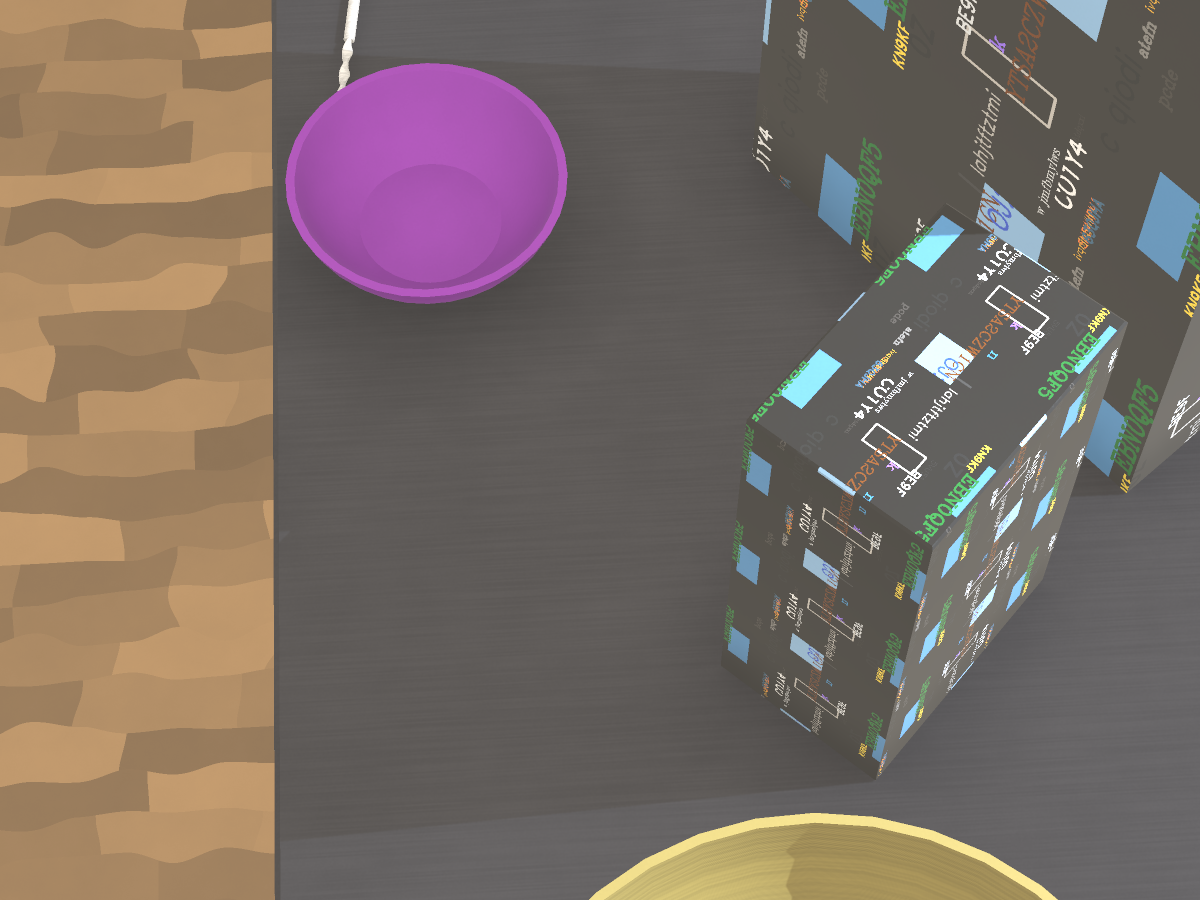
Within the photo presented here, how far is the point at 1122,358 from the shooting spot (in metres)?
0.865

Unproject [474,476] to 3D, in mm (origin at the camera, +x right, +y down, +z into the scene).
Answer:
(-42, 9, 920)

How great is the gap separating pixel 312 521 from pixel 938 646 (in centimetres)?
22.1

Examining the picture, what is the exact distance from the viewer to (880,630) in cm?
78.4

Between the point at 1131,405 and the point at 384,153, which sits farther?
the point at 384,153

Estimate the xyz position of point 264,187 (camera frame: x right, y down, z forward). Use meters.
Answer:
(-0.229, -0.179, 1.873)

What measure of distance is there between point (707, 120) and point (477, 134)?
8.5cm

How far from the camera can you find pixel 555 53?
1.005 metres

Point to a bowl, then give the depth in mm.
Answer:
(426, 182), 972 mm

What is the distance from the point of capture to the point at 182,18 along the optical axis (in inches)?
76.45

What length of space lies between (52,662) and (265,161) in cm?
39.2

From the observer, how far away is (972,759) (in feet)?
2.862

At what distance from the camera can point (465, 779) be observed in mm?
868

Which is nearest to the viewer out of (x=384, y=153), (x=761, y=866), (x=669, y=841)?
(x=761, y=866)

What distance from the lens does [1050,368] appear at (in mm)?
751

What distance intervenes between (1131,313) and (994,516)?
11.1cm

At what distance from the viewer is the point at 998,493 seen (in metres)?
0.753

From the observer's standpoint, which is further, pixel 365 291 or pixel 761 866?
pixel 365 291
